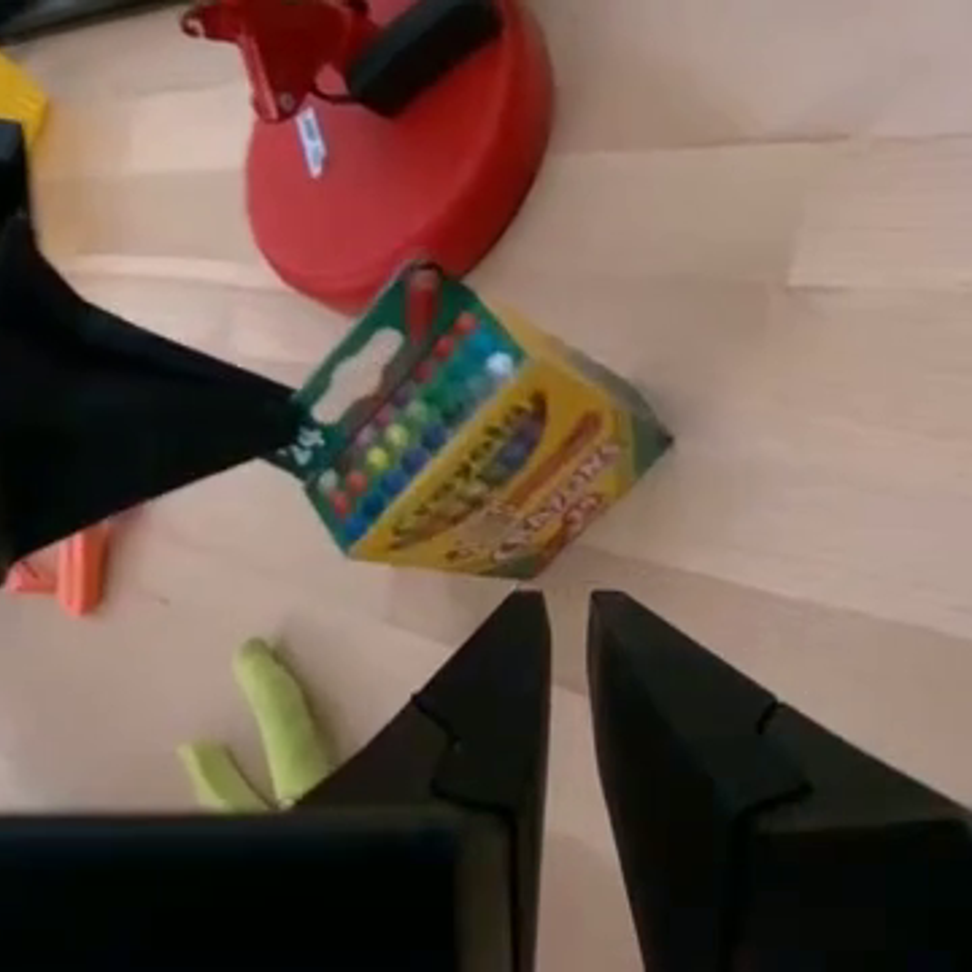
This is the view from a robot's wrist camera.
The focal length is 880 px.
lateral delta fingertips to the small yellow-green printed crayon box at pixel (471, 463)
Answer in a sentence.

The TCP must translate sideways to align with the small yellow-green printed crayon box at pixel (471, 463), by 1.7 centimeters to the left.

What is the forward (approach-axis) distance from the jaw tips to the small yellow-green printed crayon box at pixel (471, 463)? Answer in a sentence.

The fingertips would draw level with the small yellow-green printed crayon box at pixel (471, 463) after a forward move of 11.7 centimeters.

